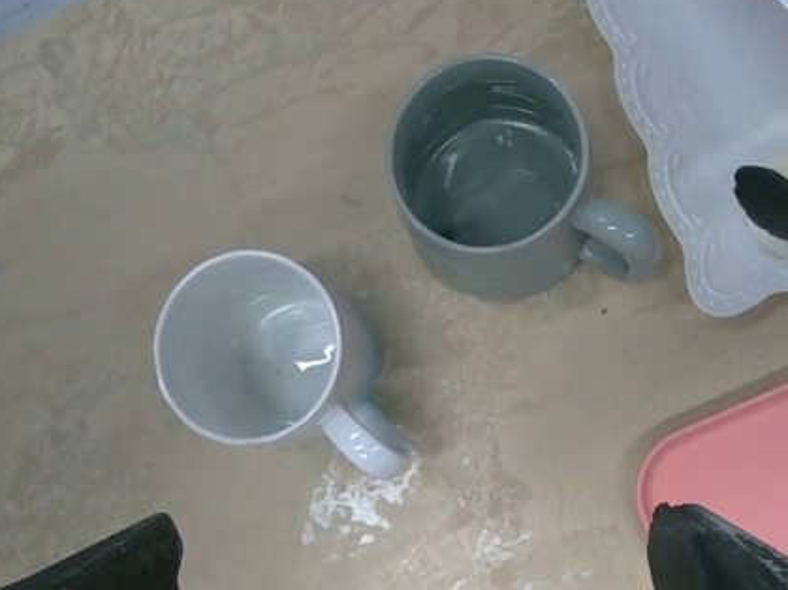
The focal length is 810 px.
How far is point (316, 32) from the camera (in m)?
0.456
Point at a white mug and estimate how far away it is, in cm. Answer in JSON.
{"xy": [266, 359], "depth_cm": 44.0}
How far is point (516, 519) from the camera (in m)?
0.422
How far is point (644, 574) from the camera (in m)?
0.411
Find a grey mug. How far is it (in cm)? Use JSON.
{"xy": [504, 215], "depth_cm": 42.8}
